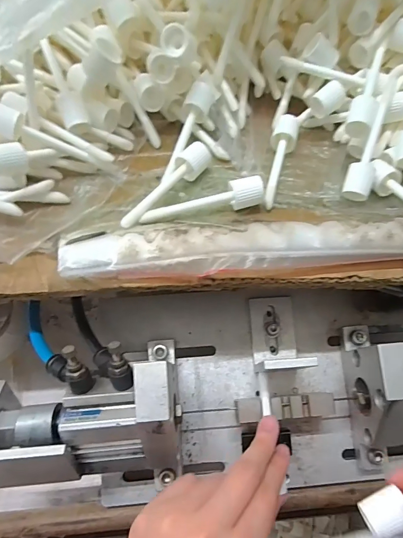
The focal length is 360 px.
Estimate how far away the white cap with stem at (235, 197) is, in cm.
23.3
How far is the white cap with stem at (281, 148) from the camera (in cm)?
25.9
